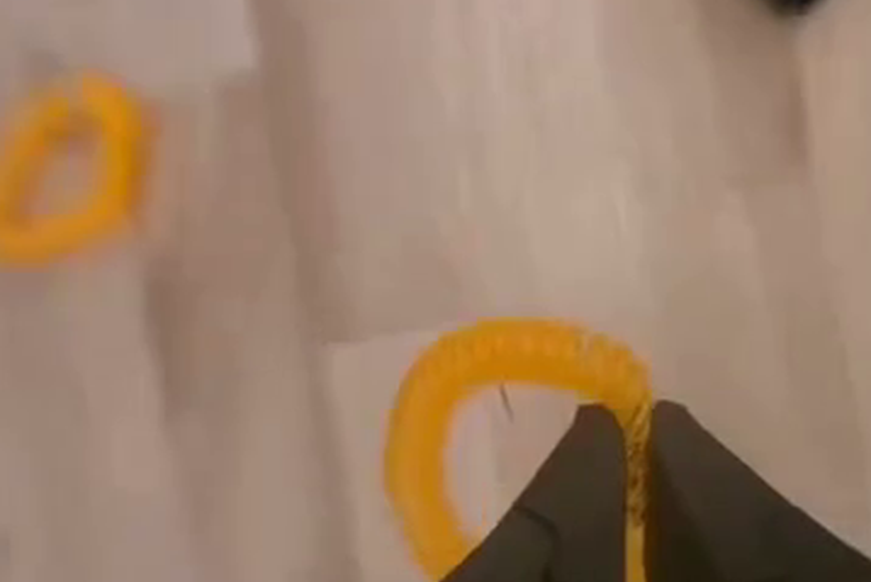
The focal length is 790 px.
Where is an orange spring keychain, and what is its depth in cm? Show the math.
Position in the image: (23, 239)
Edges: (18, 263), (116, 84)
Apparent size = sqrt((116 - 18)^2 + (263 - 84)^2) = 204 px
Real size ≈ 6.0 cm
Depth = focal length * real size / apparent size = 790 * 6.0 / 204 = 23.2 cm
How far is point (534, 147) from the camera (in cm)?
20.8
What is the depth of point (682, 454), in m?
0.088
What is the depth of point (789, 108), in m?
0.198
